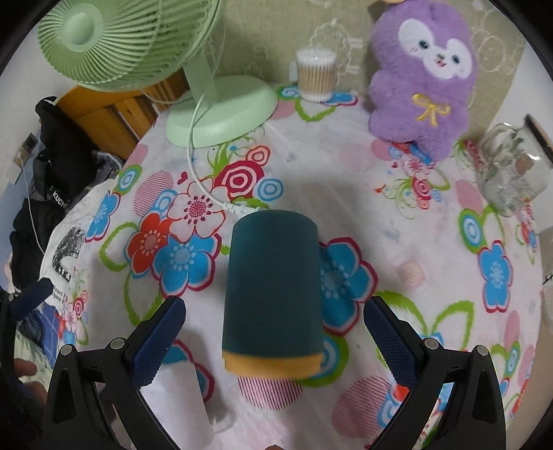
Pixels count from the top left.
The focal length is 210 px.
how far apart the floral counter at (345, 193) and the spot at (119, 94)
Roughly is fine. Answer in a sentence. The spot at (119, 94) lies at a distance from the floral counter at (345, 193) of about 54 cm.
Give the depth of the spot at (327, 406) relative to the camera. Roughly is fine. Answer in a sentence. From the viewpoint of this photo, the spot at (327, 406) is 13 cm away.
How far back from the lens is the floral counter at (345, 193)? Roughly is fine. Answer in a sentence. The floral counter at (345, 193) is at a depth of 20 cm.
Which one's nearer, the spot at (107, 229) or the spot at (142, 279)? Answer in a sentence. In the depth comparison of the spot at (107, 229) and the spot at (142, 279), the closer one is the spot at (142, 279).
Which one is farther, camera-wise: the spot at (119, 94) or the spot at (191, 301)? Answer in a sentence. Ranking the spot at (119, 94) and the spot at (191, 301) by depth, the farther comes out as the spot at (119, 94).
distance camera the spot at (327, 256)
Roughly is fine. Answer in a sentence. Measured from the camera, the spot at (327, 256) is 18 cm away.
